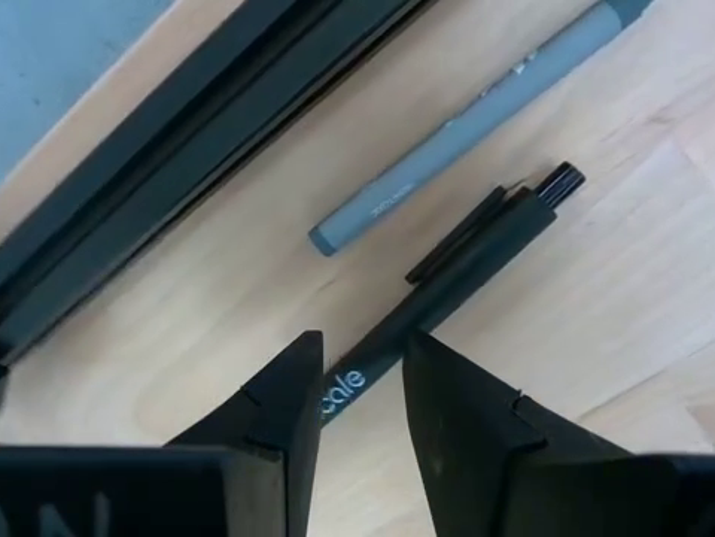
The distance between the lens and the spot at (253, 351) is 12.4 cm.
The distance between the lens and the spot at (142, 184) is 9.7 cm.
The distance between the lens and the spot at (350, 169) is 11.2 cm.
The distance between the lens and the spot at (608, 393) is 11.9 cm.
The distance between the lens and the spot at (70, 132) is 11.3 cm.
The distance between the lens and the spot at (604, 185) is 10.9 cm.
